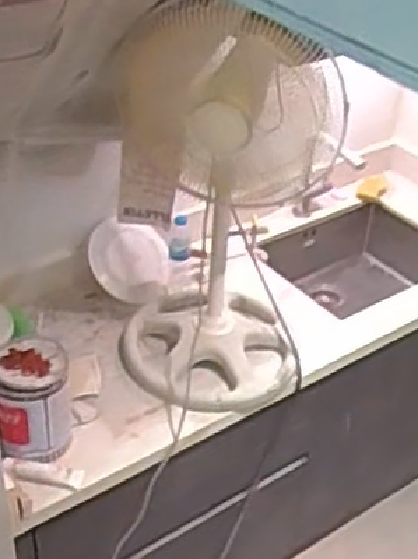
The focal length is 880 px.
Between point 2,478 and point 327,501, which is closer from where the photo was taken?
point 2,478

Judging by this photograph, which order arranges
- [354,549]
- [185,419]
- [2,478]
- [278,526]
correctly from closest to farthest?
[2,478], [185,419], [278,526], [354,549]

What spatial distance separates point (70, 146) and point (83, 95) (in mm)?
158

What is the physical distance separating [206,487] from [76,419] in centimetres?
38.9

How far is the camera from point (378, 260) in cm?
274.0

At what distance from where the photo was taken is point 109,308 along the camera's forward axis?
217.1cm

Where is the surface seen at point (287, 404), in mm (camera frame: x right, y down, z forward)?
(188, 300, 2081)

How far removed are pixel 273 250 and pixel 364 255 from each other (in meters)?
0.298

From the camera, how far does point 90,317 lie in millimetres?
2122

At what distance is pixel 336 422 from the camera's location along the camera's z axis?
88.72 inches

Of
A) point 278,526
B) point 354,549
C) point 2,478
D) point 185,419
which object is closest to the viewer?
point 2,478

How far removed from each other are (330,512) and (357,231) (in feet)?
2.803

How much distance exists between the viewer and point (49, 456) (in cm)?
177.3

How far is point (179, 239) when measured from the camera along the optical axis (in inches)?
85.67

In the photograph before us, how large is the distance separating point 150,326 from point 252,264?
47.3 cm

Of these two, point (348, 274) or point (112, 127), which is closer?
point (112, 127)

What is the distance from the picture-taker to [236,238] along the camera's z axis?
2.480 m

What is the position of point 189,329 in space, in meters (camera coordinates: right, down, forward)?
(-0.044, 0.117, 2.041)

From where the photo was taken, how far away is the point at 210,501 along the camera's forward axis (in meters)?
2.099

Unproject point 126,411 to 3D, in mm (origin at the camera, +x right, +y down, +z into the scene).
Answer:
(-177, 286, 1891)

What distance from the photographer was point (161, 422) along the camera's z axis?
1.867 metres

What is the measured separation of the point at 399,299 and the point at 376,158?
0.580 metres

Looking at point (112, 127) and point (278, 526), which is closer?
point (112, 127)
